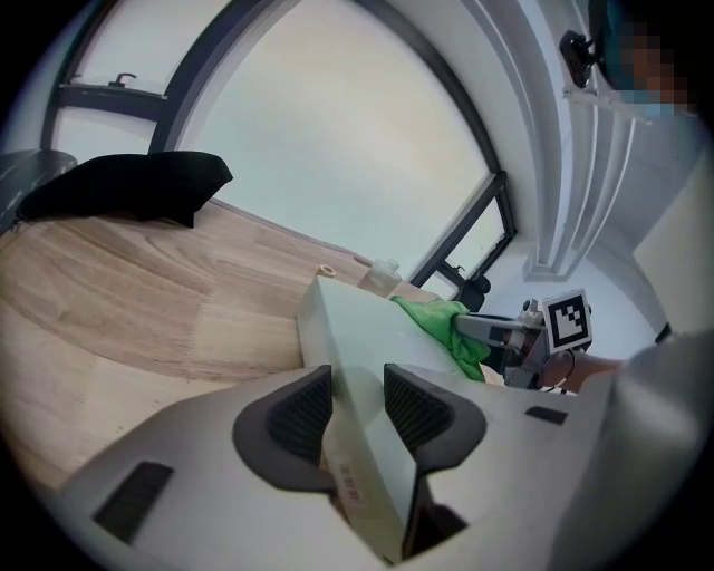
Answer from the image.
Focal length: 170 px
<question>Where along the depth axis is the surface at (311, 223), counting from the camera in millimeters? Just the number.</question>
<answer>794</answer>
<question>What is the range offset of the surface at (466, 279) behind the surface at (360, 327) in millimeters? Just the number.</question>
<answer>1410</answer>
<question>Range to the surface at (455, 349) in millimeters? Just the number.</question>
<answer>214</answer>
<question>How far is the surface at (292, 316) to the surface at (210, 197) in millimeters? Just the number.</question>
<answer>265</answer>
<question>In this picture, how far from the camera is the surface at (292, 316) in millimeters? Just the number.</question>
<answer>191</answer>
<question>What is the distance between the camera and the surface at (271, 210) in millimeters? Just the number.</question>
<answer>687</answer>
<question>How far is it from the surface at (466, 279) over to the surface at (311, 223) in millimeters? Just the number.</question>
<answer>1580</answer>
